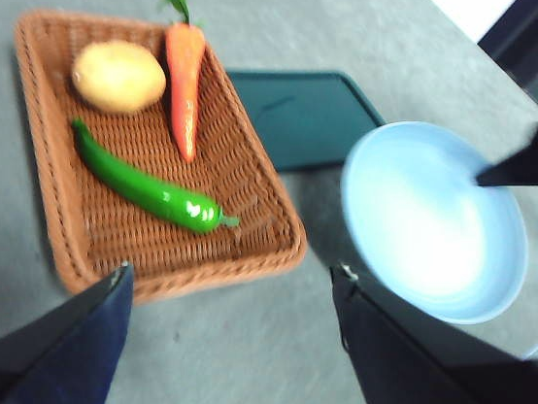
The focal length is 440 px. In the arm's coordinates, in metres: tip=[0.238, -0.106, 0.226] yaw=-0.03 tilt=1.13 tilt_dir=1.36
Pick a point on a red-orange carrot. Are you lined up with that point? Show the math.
Red-orange carrot: at (184, 40)
Spot straight below the gripper: below the picture
Error right in the picture ≈ -0.007 m
Error up in the picture ≈ 0.341 m
Picture right, in the arm's axes = (cos(yaw), sin(yaw)) = (cos(-0.03), sin(-0.03)) = (1.000, -0.030)
Picture up, in the arm's axes = (-sin(yaw), cos(yaw)) = (0.030, 1.000)
Move = error right × picture right + error up × picture up = -0.007 × (1.000, -0.030) + 0.341 × (0.030, 1.000) = (0.003, 0.341) m
Goal = tip + move = (0.238, -0.106) + (0.003, 0.341) = (0.241, 0.235) m
Distance to move = √(0.003² + 0.341²) = 0.341 m
Lined up (within 0.02 m)? 0.341 ≥ 0.02, so no
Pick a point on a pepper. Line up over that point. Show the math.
Pepper: at (191, 210)
Spot straight below the gripper: below the picture
Error right in the picture ≈ 0.023 m
Error up in the picture ≈ 0.162 m
Picture right, in the arm's axes = (cos(yaw), sin(yaw)) = (cos(-0.03), sin(-0.03)) = (1.000, -0.030)
Picture up, in the arm's axes = (-sin(yaw), cos(yaw)) = (0.030, 1.000)
Move = error right × picture right + error up × picture up = 0.023 × (1.000, -0.030) + 0.162 × (0.030, 1.000) = (0.028, 0.161) m
Goal = tip + move = (0.238, -0.106) + (0.028, 0.161) = (0.266, 0.055) m
Distance to move = √(0.028² + 0.161²) = 0.163 m
Lined up to begin with (within 0.02 m)? 0.163 ≥ 0.02, so no
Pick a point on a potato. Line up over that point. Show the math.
Potato: at (117, 76)
Spot straight below the gripper: below the picture
Error right in the picture ≈ -0.060 m
Error up in the picture ≈ 0.270 m
Picture right, in the arm's axes = (cos(yaw), sin(yaw)) = (cos(-0.03), sin(-0.03)) = (1.000, -0.030)
Picture up, in the arm's axes = (-sin(yaw), cos(yaw)) = (0.030, 1.000)
Move = error right × picture right + error up × picture up = -0.060 × (1.000, -0.030) + 0.270 × (0.030, 1.000) = (-0.052, 0.272) m
Goal = tip + move = (0.238, -0.106) + (-0.052, 0.272) = (0.186, 0.166) m
Distance to move = √((-0.052)² + 0.272²) = 0.277 m
Lined up to begin with (within 0.02 m)? 0.277 ≥ 0.02, so no
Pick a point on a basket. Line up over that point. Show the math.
Basket: at (98, 231)
Spot straight below the gripper: below the picture
Error right in the picture ≈ -0.044 m
Error up in the picture ≈ 0.144 m
Picture right, in the arm's axes = (cos(yaw), sin(yaw)) = (cos(-0.03), sin(-0.03)) = (1.000, -0.030)
Picture up, in the arm's axes = (-sin(yaw), cos(yaw)) = (0.030, 1.000)
Move = error right × picture right + error up × picture up = -0.044 × (1.000, -0.030) + 0.144 × (0.030, 1.000) = (-0.040, 0.145) m
Goal = tip + move = (0.238, -0.106) + (-0.040, 0.145) = (0.198, 0.039) m
Distance to move = √((-0.040)² + 0.145²) = 0.150 m
Lined up to begin with (within 0.02 m)? 0.150 ≥ 0.02, so no
